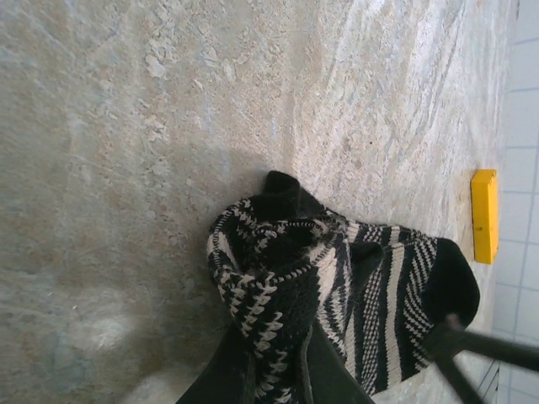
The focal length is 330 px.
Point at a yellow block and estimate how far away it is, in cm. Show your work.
Location: (483, 215)
Edges: (483, 168), (486, 263)
Span in the image = sqrt((486 - 483)^2 + (263 - 168)^2) = 95 px
Physical span: about 9.5 cm
Distance from the camera = focal length * physical span / span in the image = 330 * 9.5 / 95 = 33.0 cm
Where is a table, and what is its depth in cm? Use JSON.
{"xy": [126, 126], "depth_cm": 7.9}
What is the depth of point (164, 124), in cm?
8.6
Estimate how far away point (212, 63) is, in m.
0.095
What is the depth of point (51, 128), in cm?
6.8
